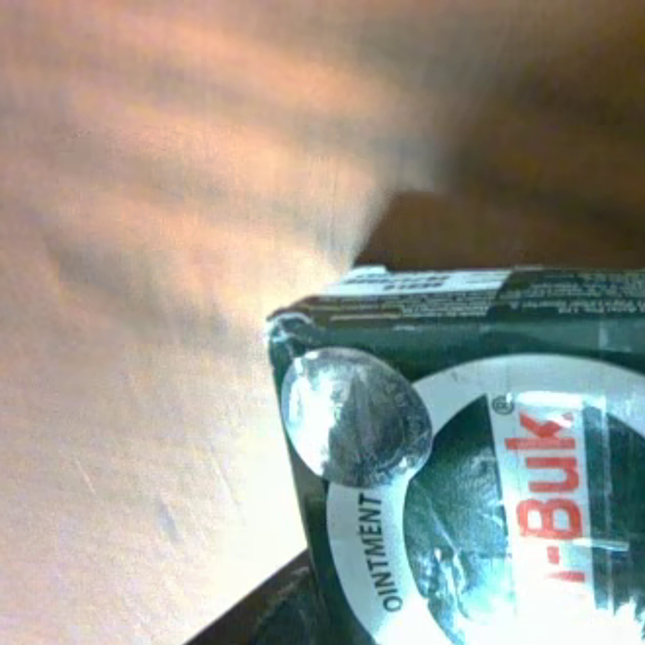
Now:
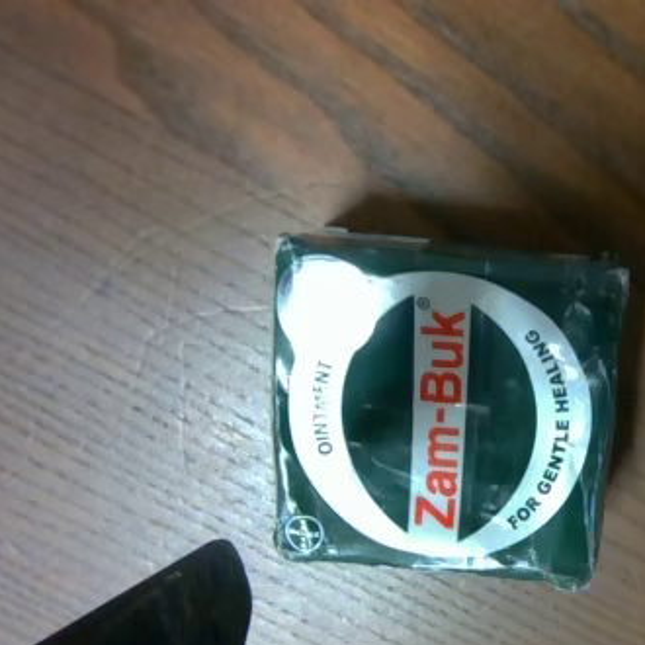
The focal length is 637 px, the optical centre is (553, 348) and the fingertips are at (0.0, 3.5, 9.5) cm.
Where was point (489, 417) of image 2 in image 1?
[629, 555]
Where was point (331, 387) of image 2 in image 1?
[385, 527]
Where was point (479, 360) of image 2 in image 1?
[605, 479]
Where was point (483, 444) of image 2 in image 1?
[624, 592]
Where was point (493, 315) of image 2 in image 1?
[621, 413]
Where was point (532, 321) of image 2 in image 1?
out of view
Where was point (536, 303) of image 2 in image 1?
out of view
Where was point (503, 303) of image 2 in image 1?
[636, 395]
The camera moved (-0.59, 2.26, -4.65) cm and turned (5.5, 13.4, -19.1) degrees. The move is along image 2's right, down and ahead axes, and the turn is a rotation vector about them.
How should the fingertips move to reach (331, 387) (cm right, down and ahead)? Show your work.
Match in image 1: (385, 527)
Lens distortion: small
Corrected for the turn = (385, 527) rotated by (-5.5, -13.4, 19.1) degrees = (136, 516)
Parallax in x = 136 - 331 = -195 px
Pixels from centre = 136 - 553 = -417 px
Depth = (focal length * move right - pixels from centre * move ahead) / parallax = (637 * (-0.59) - (-417) * (-4.65)) / (-195) = (-375.83 - 1939.05) / (-195) = -2314.88 / (-195) = 11.9 cm
Right of the camera = (x - centre x) * depth / focal length = (331 - 553) * 11.9 / 637 = -4.1 cm
Down from the camera = (y - centre y) * depth / focal length = (387 - 348) * 11.9 / 637 = 0.7 cm
Offset = (right, down, depth) - fingertips = (-4.1, 0.7, 11.9) - (0.0, 3.5, 9.5) = (-4.1, -2.8, 2.4) cm
Is that point where the fingertips would close? no
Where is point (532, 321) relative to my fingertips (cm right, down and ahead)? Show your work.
Match in image 1: out of view, so can't triangulate
Depth ≈ 11.2 cm
Right of the camera = (x - centre x) * depth / focal length = (532 - 553) * 11.2 / 637 = -0.4 cm
Down from the camera = (y - centre y) * depth / focal length = (321 - 348) * 11.2 / 637 = -0.5 cm
Offset = (right, down, depth) - fingertips = (-0.4, -0.5, 11.2) - (0.0, 3.5, 9.5) = (-0.4, -4.0, 1.7) cm
Is that point where the fingertips would close? no
